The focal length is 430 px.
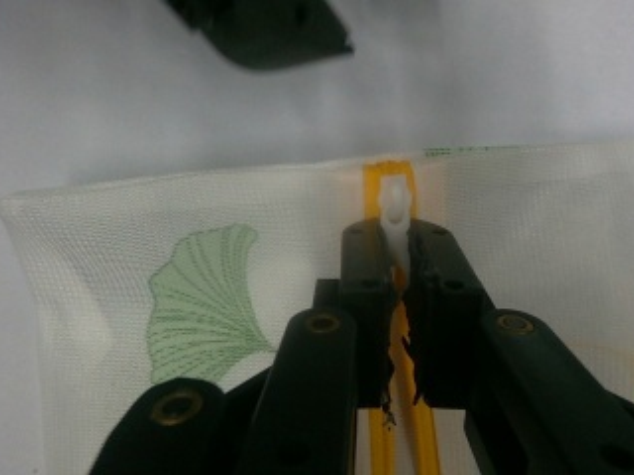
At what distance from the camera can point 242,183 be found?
0.428 feet

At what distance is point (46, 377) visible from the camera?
128mm

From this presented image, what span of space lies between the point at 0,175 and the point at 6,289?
3.3 cm

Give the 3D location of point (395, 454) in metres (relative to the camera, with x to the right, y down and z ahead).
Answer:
(0.019, 0.053, 0.104)

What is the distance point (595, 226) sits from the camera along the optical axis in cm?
12.7

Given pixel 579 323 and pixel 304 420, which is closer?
pixel 304 420

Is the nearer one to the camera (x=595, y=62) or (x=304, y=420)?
(x=304, y=420)

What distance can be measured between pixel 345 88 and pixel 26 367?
0.12 metres

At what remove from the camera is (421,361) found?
0.08 m

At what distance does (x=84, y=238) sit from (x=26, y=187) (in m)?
0.02

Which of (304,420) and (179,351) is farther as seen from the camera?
(179,351)

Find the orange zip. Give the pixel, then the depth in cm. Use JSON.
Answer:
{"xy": [424, 444], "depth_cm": 10.1}

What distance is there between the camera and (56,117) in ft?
0.44

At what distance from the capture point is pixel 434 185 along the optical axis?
11.9cm

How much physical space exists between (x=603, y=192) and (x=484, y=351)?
3.66 inches

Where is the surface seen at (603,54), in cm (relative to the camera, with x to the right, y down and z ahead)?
(9.3, -6.0, 13.2)

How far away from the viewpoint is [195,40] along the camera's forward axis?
0.442ft

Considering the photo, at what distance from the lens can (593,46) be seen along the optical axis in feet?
0.44
